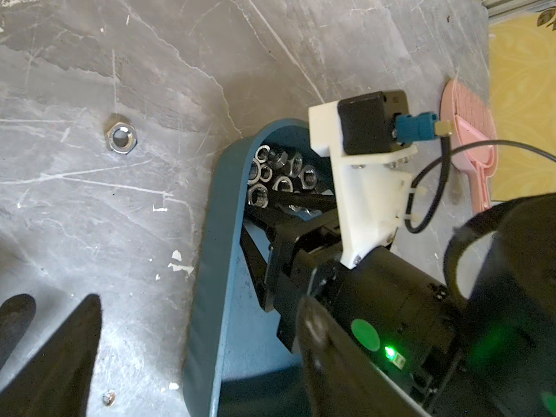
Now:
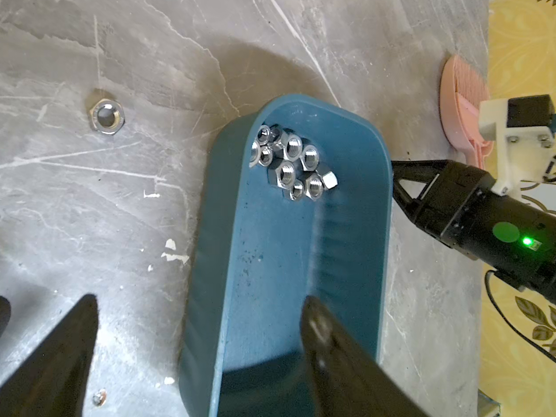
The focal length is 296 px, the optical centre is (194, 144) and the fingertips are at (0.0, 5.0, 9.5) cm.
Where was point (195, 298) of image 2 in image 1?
[198, 307]
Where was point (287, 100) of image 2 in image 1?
[284, 124]
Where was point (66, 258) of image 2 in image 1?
[82, 265]
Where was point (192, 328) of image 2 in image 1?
[195, 335]
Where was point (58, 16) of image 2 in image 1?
[81, 51]
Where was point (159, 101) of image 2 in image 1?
[168, 124]
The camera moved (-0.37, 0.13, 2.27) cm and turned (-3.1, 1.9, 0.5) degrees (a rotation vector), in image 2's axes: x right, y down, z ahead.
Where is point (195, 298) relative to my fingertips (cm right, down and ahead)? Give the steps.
Match in image 1: (198, 307)
Lens distortion: small, but non-square pixels can throw off triangulation
Estimated depth ~ 21.7 cm
Right of the camera ~ 0.1 cm
Down from the camera ~ 10.6 cm
Offset = (right, down, depth) - fingertips = (0.1, 10.6, 21.7) - (0.0, 5.0, 9.5) = (0.1, 5.6, 12.2) cm
Is that point where the fingertips would close? no
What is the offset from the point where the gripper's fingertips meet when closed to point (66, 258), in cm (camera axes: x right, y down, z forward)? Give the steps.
Match in image 1: (82, 265)
Lens distortion: small
Corrected for the turn = (82, 265) rotated by (3.1, -1.9, -0.5) degrees = (74, 249)
Parallax in y = 249 - 258 = -9 px, too small to triangulate
Estimated depth ~ 19.1 cm
Right of the camera ~ -8.3 cm
Down from the camera ~ 6.9 cm
Offset = (right, down, depth) - fingertips = (-8.3, 6.9, 19.1) - (0.0, 5.0, 9.5) = (-8.3, 1.9, 9.6) cm
Is that point where the fingertips would close? no
